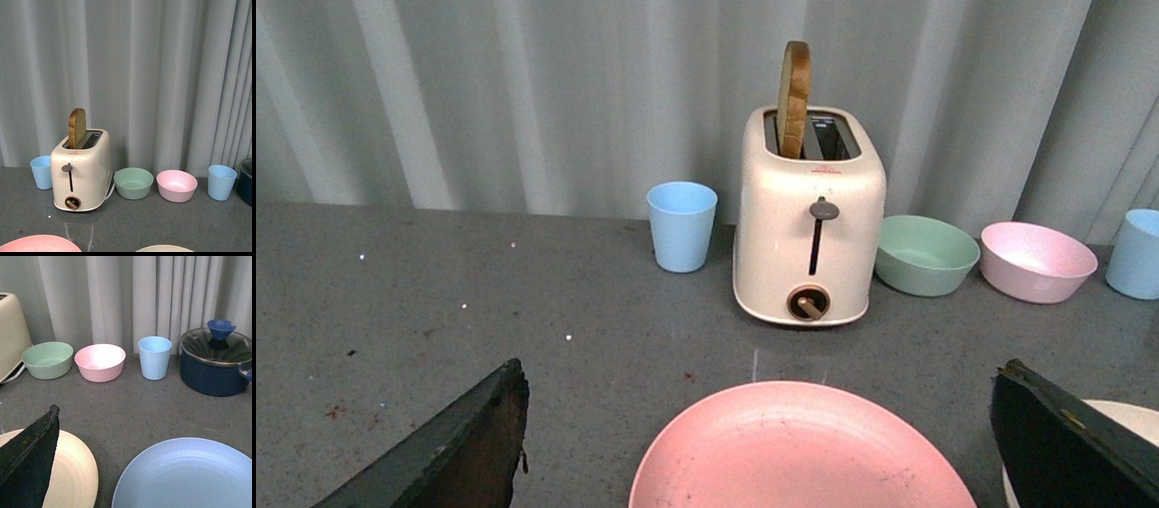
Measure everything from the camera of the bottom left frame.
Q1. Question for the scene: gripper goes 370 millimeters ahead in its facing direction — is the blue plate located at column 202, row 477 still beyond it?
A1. No

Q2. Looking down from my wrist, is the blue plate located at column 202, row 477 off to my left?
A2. No

